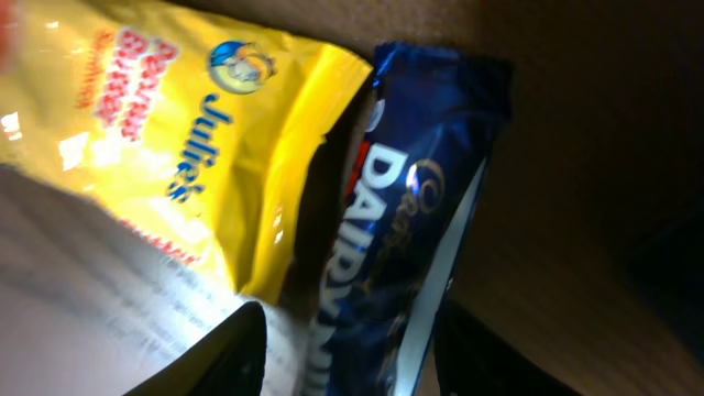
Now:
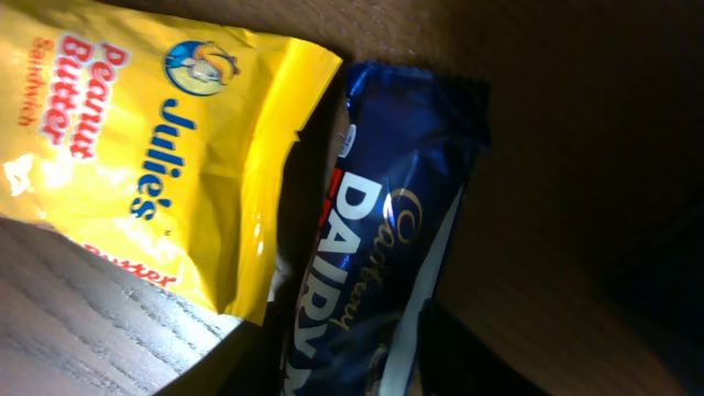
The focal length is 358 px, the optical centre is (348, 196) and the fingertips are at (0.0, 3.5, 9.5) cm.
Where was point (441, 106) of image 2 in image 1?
[465, 83]
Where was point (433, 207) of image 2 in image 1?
[456, 178]
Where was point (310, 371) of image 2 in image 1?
[335, 328]
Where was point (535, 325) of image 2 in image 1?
[554, 301]
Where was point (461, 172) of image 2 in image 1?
[483, 146]
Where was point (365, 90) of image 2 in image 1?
[393, 68]
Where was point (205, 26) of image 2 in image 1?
[247, 28]
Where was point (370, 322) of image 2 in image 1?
[391, 289]
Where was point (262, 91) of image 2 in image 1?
[294, 93]
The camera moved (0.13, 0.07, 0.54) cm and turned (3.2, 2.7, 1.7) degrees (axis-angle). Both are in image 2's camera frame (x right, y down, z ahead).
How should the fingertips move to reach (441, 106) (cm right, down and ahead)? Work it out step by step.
Same point in image 1: (465, 83)
Lens distortion: small
With the camera's turn undone = (465, 83) rotated by (-3.2, -2.7, -1.7) degrees = (442, 103)
Shift in y = 103 - 106 = -3 px, too small to triangulate
Depth ~ 7.5 cm
Right of the camera = (x - centre x) * depth / focal length = (441 - 348) * 7.5 / 358 = 1.9 cm
Down from the camera = (y - centre y) * depth / focal length = (106 - 196) * 7.5 / 358 = -1.9 cm
Offset = (right, down, depth) - fingertips = (1.9, -1.9, 7.5) - (0.0, 3.5, 9.5) = (1.9, -5.4, -2.0) cm
Would the fingertips close on that exact spot? no
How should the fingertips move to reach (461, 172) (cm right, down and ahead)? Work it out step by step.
Same point in image 1: (483, 146)
Lens distortion: small
With the camera's turn undone = (483, 146) rotated by (-3.2, -2.7, -1.7) degrees = (462, 163)
Shift in y = 163 - 172 = -9 px, too small to triangulate
Depth ~ 7.7 cm
Right of the camera = (x - centre x) * depth / focal length = (461 - 348) * 7.7 / 358 = 2.4 cm
Down from the camera = (y - centre y) * depth / focal length = (172 - 196) * 7.7 / 358 = -0.5 cm
Offset = (right, down, depth) - fingertips = (2.4, -0.5, 7.7) - (0.0, 3.5, 9.5) = (2.4, -4.0, -1.8) cm
Would the fingertips close on that exact spot? no
